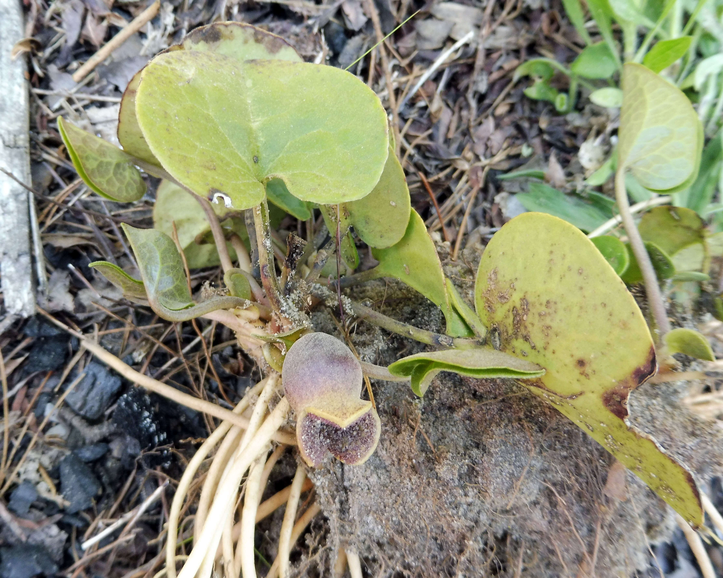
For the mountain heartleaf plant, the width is 164 mm.
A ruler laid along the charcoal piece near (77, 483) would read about 18 mm.
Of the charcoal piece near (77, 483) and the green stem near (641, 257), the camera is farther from the charcoal piece.
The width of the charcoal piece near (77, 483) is 12 mm.
